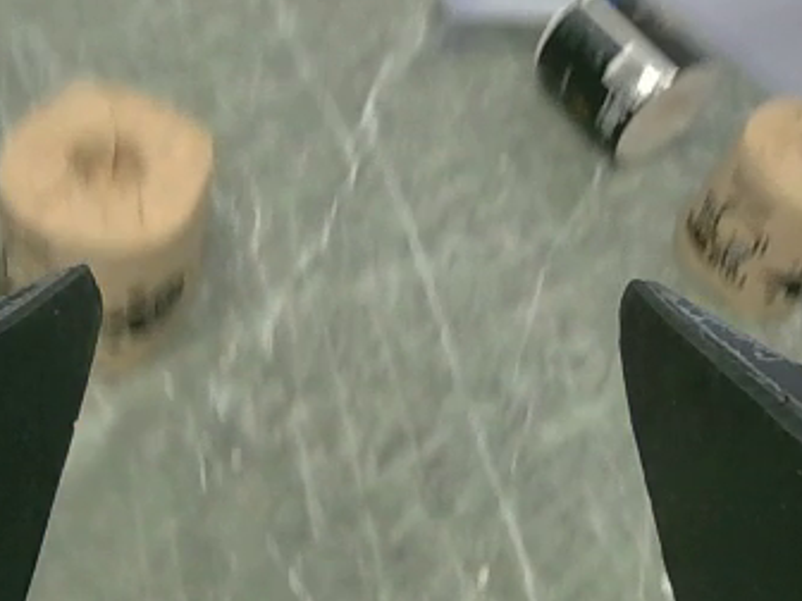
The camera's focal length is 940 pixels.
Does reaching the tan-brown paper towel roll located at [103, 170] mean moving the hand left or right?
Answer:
Left
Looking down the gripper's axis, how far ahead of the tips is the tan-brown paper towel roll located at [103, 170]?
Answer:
214 mm
